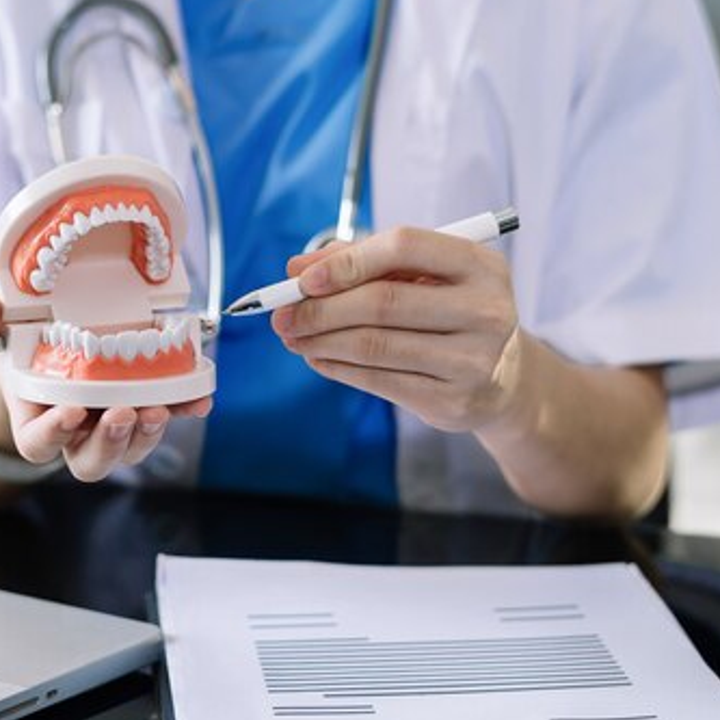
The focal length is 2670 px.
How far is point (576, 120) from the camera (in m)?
1.304
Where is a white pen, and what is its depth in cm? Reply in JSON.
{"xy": [295, 290], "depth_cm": 101.6}
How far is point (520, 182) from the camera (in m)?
1.290
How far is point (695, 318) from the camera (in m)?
1.248
